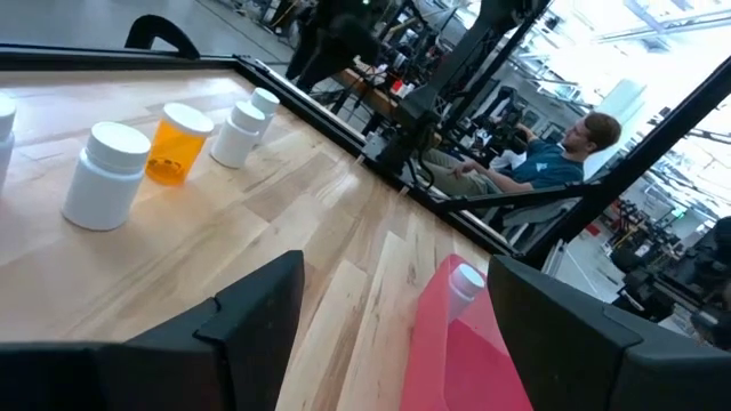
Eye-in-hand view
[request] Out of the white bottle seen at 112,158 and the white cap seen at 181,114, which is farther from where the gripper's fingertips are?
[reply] the white cap
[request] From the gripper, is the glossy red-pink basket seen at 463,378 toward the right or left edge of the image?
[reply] right
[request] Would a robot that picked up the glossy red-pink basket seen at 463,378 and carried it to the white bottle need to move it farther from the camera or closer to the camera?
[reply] closer
